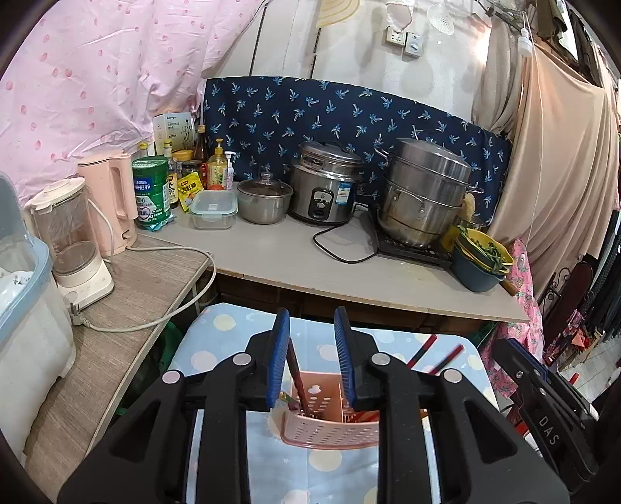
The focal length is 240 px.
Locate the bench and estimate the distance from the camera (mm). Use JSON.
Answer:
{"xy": [349, 267], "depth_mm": 647}

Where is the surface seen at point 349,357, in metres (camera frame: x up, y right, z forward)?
(-0.040, 0.014, 0.083)

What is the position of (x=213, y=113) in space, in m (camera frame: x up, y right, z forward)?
(0.629, -0.448, 0.892)

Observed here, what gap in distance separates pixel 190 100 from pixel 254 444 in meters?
1.170

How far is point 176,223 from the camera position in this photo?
67.3 cm

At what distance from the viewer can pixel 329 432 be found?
225mm

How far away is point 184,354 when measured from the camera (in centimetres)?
36.9

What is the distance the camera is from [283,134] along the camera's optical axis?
93.3 centimetres

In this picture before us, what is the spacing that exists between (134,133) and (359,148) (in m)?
0.868

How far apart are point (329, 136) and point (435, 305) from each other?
755 millimetres

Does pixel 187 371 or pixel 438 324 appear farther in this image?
pixel 438 324

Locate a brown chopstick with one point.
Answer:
[297, 382]

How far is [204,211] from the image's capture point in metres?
0.637

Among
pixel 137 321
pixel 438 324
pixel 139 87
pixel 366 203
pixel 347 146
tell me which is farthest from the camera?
pixel 366 203

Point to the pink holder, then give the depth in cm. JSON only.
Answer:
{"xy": [330, 430], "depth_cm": 21.9}

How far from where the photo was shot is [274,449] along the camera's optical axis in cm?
26.0

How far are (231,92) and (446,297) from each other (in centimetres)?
113.9

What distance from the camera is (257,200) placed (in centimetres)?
71.7

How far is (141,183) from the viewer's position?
0.519 m

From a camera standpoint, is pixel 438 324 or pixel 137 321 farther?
pixel 438 324
